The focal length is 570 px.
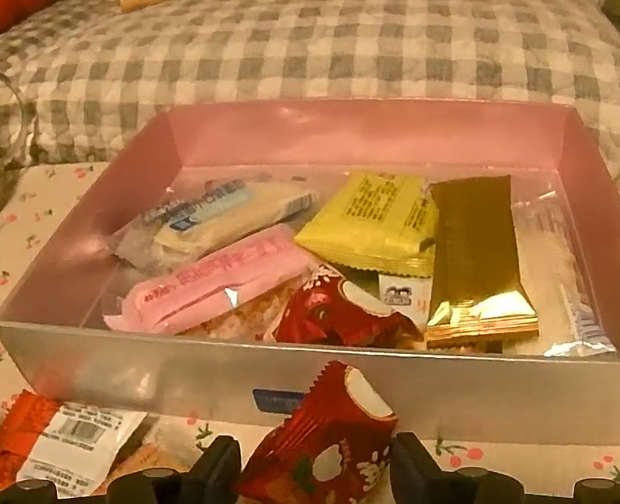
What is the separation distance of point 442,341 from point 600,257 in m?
0.096

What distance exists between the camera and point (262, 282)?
235mm

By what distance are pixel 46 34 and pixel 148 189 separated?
43.3 centimetres

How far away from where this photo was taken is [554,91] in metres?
0.315

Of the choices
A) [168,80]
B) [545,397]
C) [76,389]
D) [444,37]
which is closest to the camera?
[545,397]

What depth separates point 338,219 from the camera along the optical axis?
25.0 centimetres

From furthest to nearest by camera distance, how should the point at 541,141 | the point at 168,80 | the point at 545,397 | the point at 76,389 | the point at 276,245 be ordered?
the point at 168,80 → the point at 541,141 → the point at 276,245 → the point at 76,389 → the point at 545,397

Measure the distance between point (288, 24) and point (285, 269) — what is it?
0.226 meters

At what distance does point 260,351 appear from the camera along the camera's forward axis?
17.8 centimetres

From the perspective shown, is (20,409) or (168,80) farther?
(168,80)

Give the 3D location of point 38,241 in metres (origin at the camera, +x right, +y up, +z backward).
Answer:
(-0.174, 0.010, -0.340)

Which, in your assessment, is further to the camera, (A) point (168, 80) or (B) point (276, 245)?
(A) point (168, 80)

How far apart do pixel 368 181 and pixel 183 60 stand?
189 millimetres

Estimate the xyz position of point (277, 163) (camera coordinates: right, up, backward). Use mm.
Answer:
(-20, 56, -358)

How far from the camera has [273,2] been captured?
43.5 centimetres

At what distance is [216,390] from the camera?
19.6cm

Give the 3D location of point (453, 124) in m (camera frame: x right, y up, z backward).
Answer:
(0.083, 0.076, -0.324)

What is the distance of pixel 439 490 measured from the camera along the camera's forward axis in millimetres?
91

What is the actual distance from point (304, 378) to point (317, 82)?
8.90 inches

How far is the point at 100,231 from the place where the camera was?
0.280 m

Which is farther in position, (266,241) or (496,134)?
(496,134)

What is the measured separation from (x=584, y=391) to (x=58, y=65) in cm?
42.5

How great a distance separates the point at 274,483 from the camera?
12.2cm
